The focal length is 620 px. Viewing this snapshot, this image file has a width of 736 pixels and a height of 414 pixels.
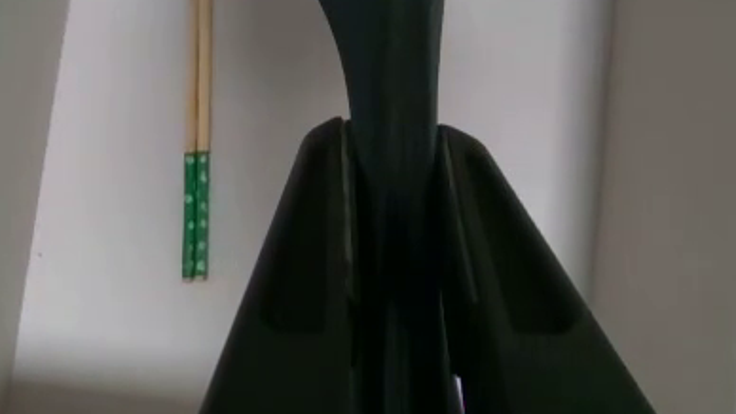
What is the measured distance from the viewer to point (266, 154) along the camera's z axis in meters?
0.373

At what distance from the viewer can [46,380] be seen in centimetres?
36.1

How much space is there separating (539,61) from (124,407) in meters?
0.321

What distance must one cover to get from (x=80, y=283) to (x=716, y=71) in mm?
348

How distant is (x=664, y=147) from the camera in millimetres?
309

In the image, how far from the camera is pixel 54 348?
361mm

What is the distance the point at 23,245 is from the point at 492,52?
0.979ft

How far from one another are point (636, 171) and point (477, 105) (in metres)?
0.097

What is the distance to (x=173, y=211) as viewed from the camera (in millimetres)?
364

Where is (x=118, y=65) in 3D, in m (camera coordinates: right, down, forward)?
(-0.150, -0.085, 0.362)

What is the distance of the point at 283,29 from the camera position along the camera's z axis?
376 millimetres

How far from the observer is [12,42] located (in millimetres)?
304

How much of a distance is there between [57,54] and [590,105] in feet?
1.049

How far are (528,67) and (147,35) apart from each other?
0.233m

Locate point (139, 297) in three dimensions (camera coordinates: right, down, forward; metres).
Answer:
(-0.134, 0.052, 0.362)

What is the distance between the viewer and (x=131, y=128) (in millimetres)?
363

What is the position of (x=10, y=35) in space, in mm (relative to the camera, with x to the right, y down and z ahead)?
(-182, -87, 302)

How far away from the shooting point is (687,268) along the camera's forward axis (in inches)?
11.18
